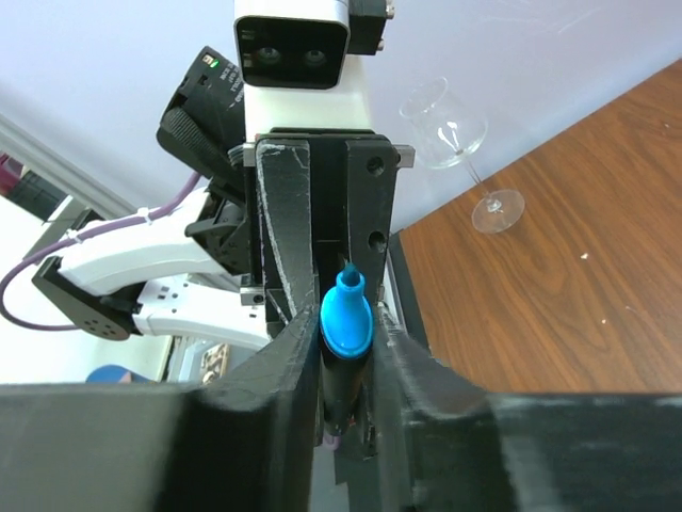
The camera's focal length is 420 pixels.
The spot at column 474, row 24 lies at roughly 54.9 centimeters from the camera.
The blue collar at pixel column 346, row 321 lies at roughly 12.4 centimeters from the camera.
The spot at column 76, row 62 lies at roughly 54.4 centimeters from the camera.
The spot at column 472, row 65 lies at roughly 58.4 centimeters from the camera.
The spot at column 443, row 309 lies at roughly 57.3 centimeters from the camera.
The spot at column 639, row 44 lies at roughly 57.8 centimeters from the camera.
